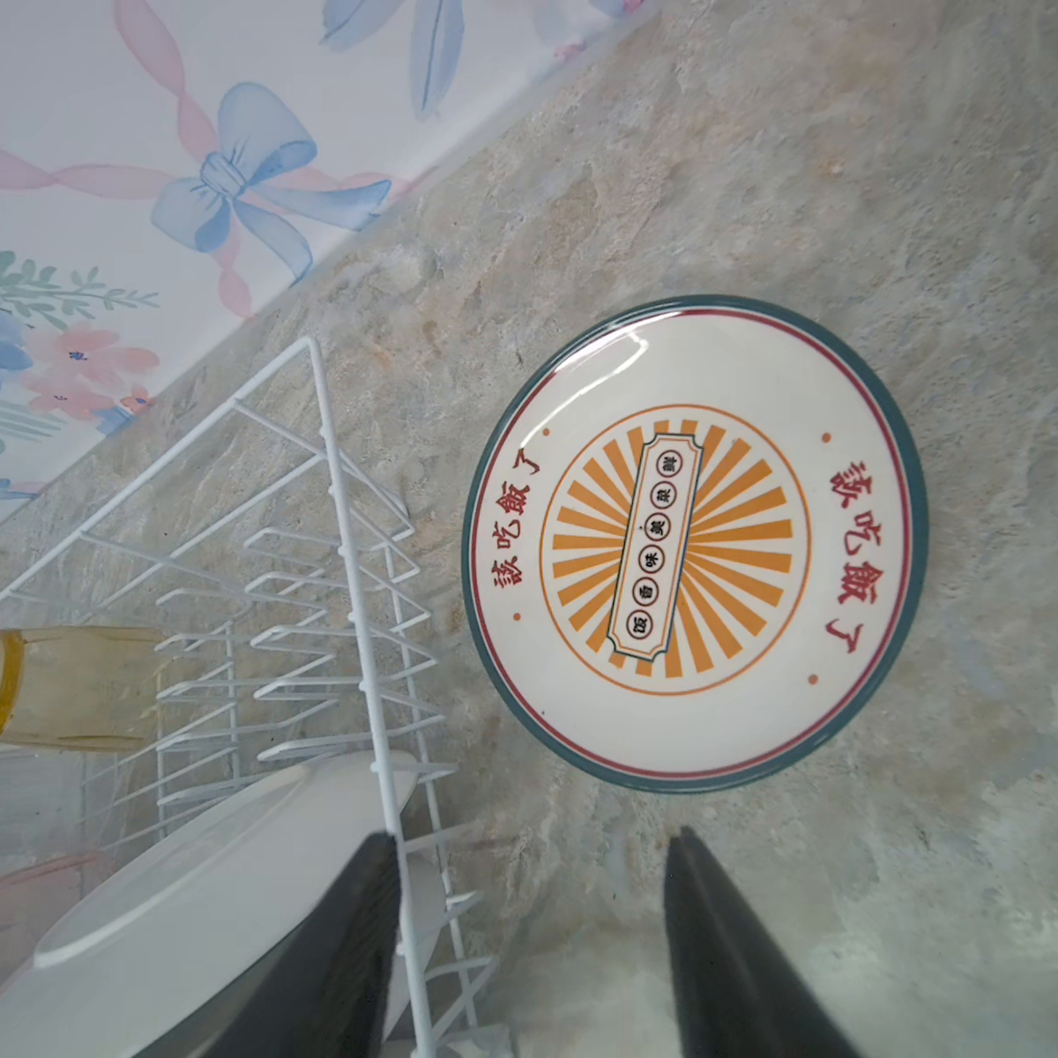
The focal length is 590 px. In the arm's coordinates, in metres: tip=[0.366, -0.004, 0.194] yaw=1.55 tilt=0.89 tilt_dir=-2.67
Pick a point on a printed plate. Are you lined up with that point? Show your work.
Printed plate: at (691, 541)
Going straight down, the gripper lands at: (729, 779)
Error right in the image ≈ -0.010 m
Error up in the image ≈ 0.090 m
Image right, in the arm's axes = (cos(yaw), sin(yaw)) = (cos(1.55), sin(1.55)) = (0.021, 1.000)
Image up, in the arm's axes = (-sin(yaw), cos(yaw)) = (-1.000, 0.021)
Move = error right × image right + error up × image up = -0.010 × (0.021, 1.000) + 0.090 × (-1.000, 0.021) = (-0.090, -0.008) m
Target = tip + move = (0.366, -0.004) + (-0.090, -0.008) = (0.276, -0.012) m
Length of the move = √((-0.090)² + (-0.008)²) = 0.090 m
Lined up (within 0.02 m)? 0.090 ≥ 0.02, so no
